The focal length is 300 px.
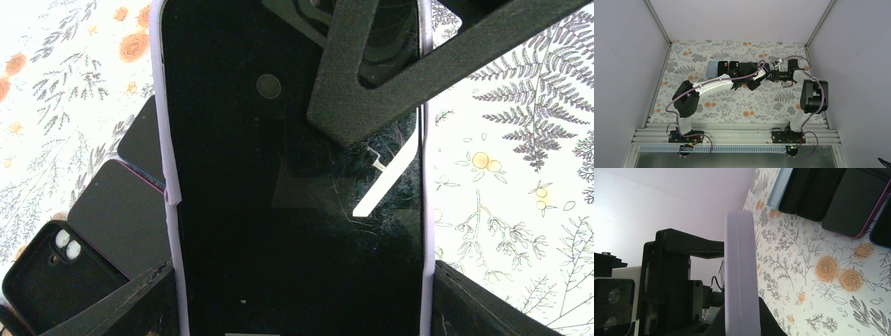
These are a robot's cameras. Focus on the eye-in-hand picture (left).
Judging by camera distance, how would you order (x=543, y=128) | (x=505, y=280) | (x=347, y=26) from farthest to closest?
(x=543, y=128) > (x=505, y=280) > (x=347, y=26)

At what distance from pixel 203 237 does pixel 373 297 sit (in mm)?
50

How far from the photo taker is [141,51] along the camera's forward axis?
1.059 ft

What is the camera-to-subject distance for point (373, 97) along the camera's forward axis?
0.07 meters

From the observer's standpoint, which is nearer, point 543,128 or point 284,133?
point 284,133

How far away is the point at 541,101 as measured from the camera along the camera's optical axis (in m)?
0.23

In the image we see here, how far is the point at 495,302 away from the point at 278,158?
60mm

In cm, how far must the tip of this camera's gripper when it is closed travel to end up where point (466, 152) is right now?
18.8

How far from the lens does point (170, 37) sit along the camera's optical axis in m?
0.08

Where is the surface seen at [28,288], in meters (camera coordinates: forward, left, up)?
(0.260, 0.233, -0.105)

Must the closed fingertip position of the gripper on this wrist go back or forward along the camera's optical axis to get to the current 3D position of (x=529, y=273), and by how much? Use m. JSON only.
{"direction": "forward", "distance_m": 0.103}

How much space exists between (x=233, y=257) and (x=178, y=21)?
6.6 centimetres

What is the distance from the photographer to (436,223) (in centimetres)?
21.8

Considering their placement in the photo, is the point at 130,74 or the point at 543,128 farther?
the point at 130,74

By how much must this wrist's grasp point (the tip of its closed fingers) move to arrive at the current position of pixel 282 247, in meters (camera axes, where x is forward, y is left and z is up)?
(-0.011, 0.006, 0.012)

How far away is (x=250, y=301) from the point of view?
0.281 ft

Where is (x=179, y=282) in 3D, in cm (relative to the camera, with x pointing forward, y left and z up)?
(8.8, 3.5, -3.4)

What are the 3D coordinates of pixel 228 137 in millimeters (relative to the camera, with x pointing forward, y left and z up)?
(82, 19, 8)

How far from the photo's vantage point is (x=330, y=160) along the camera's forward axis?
82mm

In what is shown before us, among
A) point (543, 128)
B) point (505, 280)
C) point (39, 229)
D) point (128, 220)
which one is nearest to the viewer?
point (505, 280)

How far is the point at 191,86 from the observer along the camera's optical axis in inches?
3.19

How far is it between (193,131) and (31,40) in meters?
0.43

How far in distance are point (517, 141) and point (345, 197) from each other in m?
0.21

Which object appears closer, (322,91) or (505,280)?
(322,91)

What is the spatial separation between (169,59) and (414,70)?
0.206ft

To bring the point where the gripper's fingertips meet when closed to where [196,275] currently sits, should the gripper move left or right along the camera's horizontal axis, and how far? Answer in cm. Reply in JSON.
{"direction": "left", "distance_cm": 3.0}

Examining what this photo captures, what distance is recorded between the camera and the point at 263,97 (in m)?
0.08
